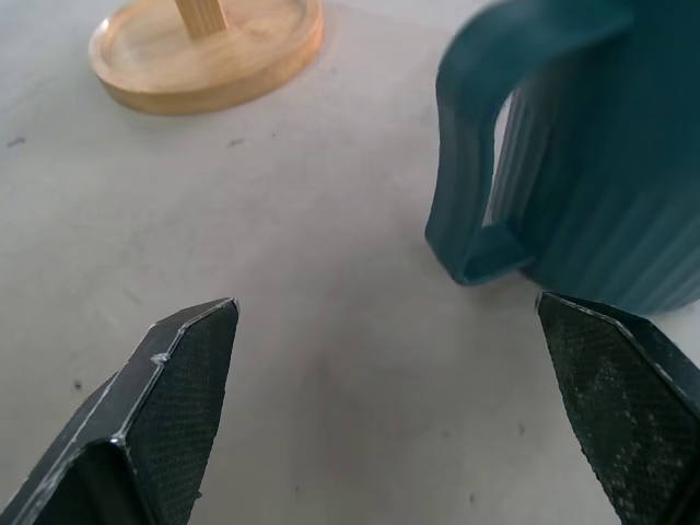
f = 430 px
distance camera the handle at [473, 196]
3.6 inches
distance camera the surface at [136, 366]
2.6 inches
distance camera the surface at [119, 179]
7.1 inches
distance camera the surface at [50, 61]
9.4 inches
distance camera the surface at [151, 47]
8.5 inches
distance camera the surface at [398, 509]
4.0 inches
